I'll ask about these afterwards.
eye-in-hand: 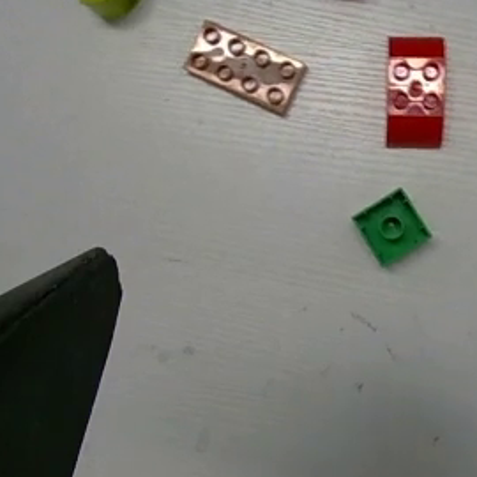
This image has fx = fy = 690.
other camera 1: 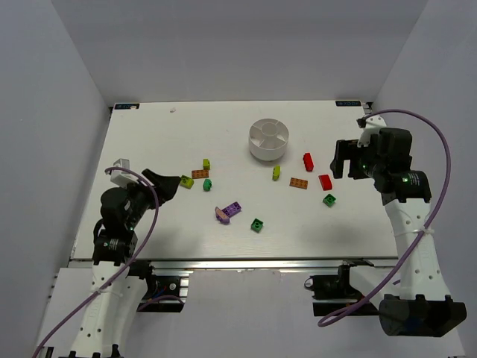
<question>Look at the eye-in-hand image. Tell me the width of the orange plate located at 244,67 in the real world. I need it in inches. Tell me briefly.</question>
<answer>It measures about 1.3 in.</answer>
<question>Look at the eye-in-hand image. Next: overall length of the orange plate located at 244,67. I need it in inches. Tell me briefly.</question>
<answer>Maybe 2.5 in.</answer>
